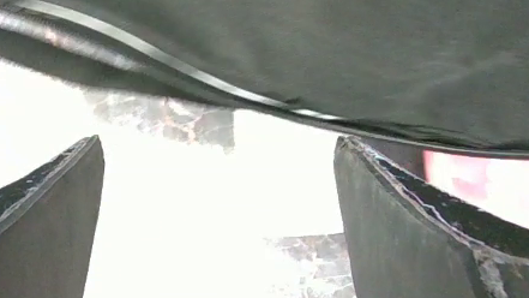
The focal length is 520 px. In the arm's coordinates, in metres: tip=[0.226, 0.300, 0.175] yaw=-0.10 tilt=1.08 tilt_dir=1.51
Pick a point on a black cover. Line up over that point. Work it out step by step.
Black cover: at (482, 13)
Going straight down, the gripper lands at: (242, 169)
Gap right in the image ≈ 0.105 m
Gap up in the image ≈ 0.060 m
Image right, in the arm's axes = (cos(yaw), sin(yaw)) = (cos(-0.10), sin(-0.10)) = (0.995, -0.100)
Image up, in the arm's axes = (-sin(yaw), cos(yaw)) = (0.100, 0.995)
Move = gap right * image right + gap up * image up = 0.105 * (0.995, -0.100) + 0.060 * (0.100, 0.995) = (0.110, 0.049) m
Goal = tip + move = (0.226, 0.300) + (0.110, 0.049) = (0.336, 0.349) m
Length of the move = sqrt(0.110^2 + 0.049^2) = 0.120 m
Lined up before the move (within 0.02 m)? 0.120 >= 0.02, so no
